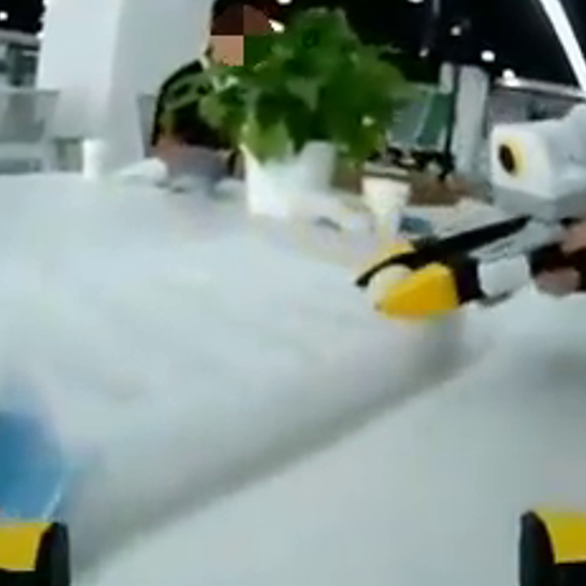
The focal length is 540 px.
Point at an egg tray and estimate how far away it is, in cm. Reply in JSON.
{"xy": [1, 473], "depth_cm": 14.9}
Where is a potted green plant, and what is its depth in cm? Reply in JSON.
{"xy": [310, 95], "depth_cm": 72.6}
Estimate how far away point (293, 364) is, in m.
0.265
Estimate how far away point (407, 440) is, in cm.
25.9
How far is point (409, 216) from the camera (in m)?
1.055
